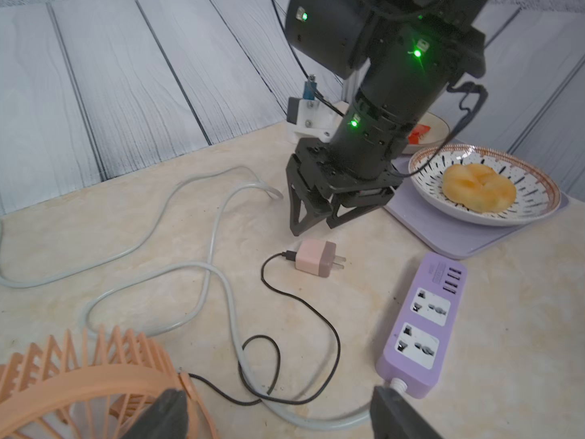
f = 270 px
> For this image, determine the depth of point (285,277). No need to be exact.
Approx. 33 cm
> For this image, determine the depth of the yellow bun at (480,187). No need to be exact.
Approx. 41 cm
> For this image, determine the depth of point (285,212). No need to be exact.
Approx. 42 cm
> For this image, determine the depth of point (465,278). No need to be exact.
Approx. 32 cm
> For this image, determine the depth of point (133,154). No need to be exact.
Approx. 51 cm
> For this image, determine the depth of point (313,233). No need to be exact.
Approx. 39 cm
